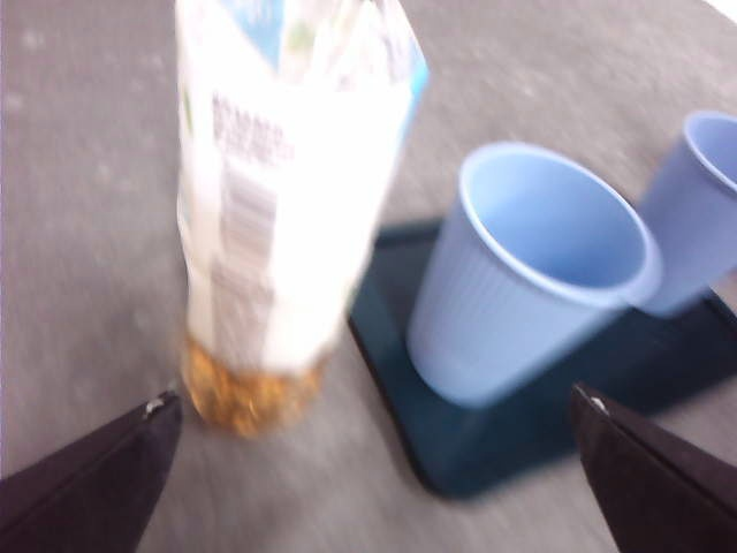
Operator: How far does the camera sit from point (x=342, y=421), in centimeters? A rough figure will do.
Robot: 25 cm.
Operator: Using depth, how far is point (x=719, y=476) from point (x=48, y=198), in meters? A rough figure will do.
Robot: 0.32 m.
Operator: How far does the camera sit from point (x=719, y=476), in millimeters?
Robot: 81 mm.
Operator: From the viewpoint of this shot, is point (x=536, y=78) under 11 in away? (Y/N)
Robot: N.
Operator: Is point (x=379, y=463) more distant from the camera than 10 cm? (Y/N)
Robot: Y.
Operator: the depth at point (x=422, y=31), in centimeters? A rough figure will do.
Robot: 54 cm.
